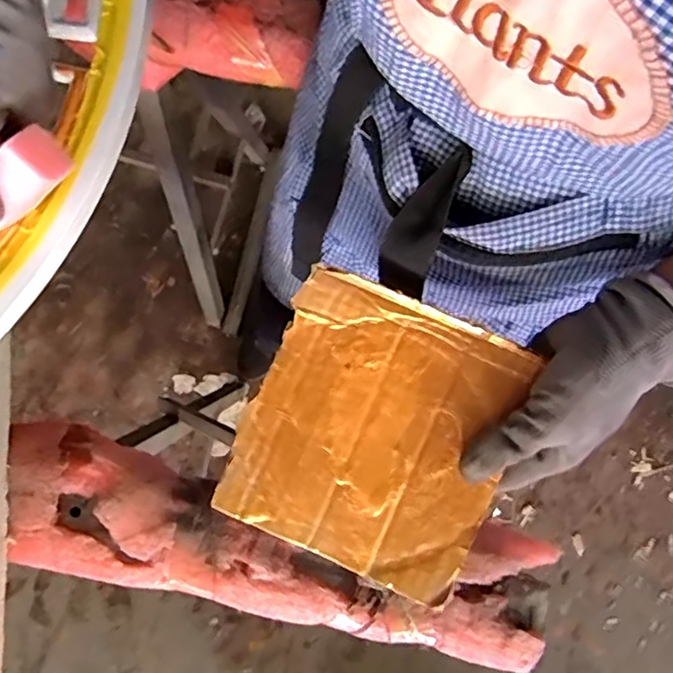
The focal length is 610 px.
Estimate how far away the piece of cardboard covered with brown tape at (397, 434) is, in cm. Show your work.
Edge pixels: (430, 306), (321, 558)
Actual size ~ 16.3 cm
Size in the image = sqrt((430 - 321)**2 + (558 - 306)**2) = 275 px
Depth = focal length * actual size / size in the image = 610 * 16.3 / 275 = 36.2 cm
